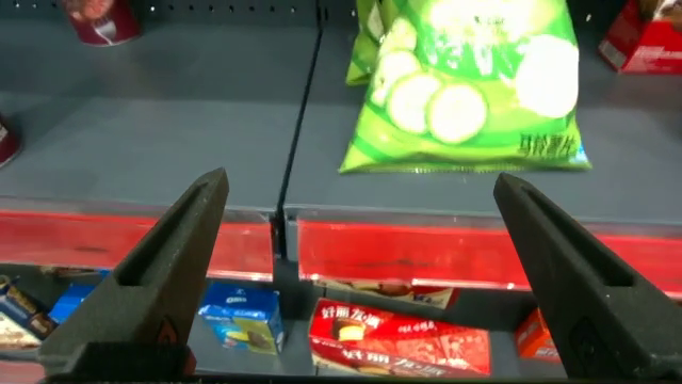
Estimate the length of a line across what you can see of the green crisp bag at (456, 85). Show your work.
True size: about 12.2 cm
Edges: (370, 85), (577, 85)
Size in the image = 577 - 370 = 207 px
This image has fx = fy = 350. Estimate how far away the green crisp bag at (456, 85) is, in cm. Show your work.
Depth = focal length * true size / size in the image = 350 * 12.2 / 207 = 20.6 cm
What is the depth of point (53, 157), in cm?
25.2
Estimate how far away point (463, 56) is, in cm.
19.8
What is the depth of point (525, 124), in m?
0.207
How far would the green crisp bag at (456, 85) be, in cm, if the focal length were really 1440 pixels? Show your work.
Depth = focal length * true size / size in the image = 1440 * 12.2 / 207 = 84.9 cm
